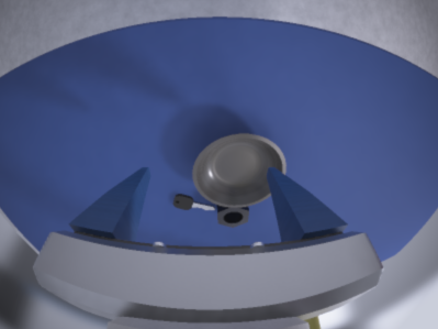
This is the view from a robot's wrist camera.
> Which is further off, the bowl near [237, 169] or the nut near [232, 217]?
the nut
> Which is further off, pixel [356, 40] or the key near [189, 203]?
the key near [189, 203]
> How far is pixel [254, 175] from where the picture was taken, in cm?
17.4 cm
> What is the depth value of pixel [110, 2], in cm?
59.0 cm
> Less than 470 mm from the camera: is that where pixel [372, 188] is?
yes
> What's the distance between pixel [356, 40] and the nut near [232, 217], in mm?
209 mm
